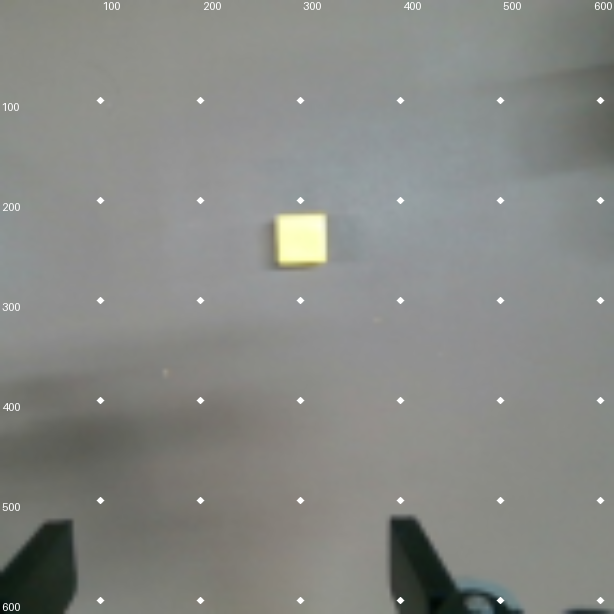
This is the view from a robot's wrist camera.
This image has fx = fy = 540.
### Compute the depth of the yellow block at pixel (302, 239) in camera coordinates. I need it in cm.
approx. 54.6cm

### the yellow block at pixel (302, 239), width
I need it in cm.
approx. 5.3cm

